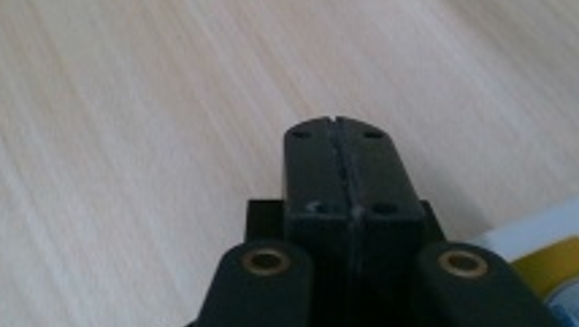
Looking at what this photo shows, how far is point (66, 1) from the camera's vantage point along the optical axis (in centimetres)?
15.6

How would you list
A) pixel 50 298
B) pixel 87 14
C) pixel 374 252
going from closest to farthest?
pixel 374 252
pixel 50 298
pixel 87 14

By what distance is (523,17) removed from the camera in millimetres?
133

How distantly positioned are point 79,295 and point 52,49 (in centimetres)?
6.5

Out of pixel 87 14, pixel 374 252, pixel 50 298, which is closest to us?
pixel 374 252

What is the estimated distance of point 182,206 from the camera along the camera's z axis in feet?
0.431

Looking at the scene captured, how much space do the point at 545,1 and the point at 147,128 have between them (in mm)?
97

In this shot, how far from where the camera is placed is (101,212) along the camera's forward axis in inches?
5.27

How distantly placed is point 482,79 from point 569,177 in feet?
0.089

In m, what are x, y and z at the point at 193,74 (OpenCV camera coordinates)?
(-0.024, -0.022, 0.142)

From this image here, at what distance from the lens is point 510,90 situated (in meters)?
0.128

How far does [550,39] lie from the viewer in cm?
13.0

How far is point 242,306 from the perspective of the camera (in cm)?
6.5

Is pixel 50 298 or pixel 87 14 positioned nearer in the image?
pixel 50 298

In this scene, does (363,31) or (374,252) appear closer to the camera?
(374,252)

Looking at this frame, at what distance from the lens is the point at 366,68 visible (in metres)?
0.135

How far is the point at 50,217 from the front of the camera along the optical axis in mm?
135

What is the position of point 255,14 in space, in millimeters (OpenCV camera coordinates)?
(-9, -37, 145)

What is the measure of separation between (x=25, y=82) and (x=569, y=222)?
130mm

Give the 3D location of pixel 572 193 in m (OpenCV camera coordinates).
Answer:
(0.056, 0.006, 0.119)

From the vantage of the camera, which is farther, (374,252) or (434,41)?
(434,41)
